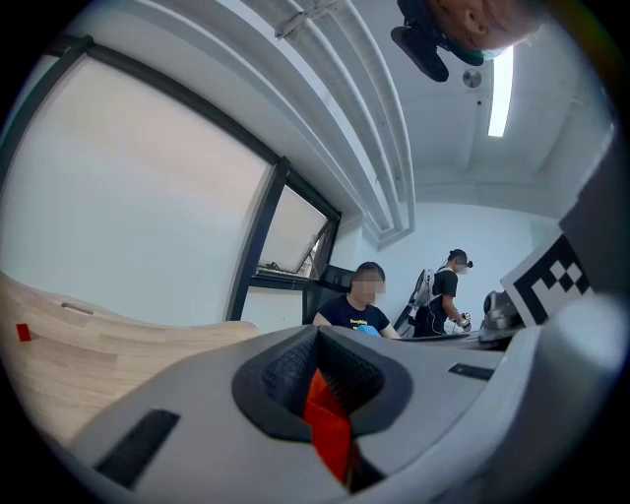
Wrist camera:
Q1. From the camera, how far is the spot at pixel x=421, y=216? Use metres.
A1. About 2.082 m.

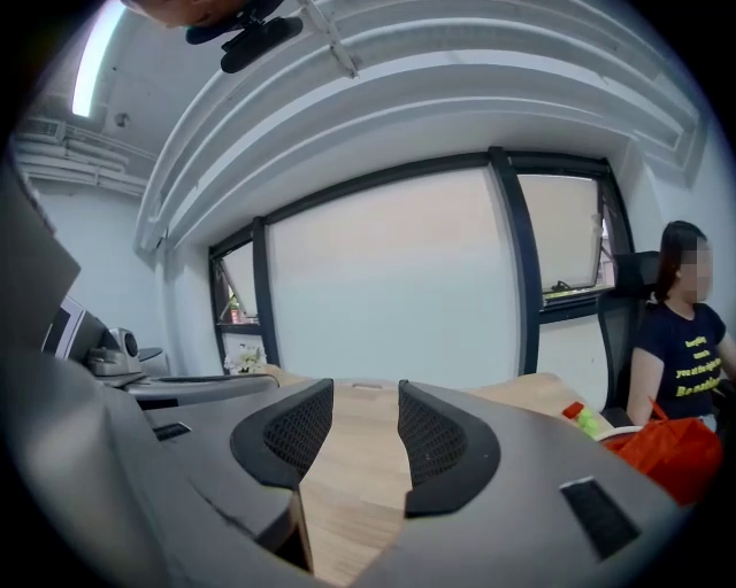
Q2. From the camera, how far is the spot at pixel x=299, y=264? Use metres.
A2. About 1.139 m.

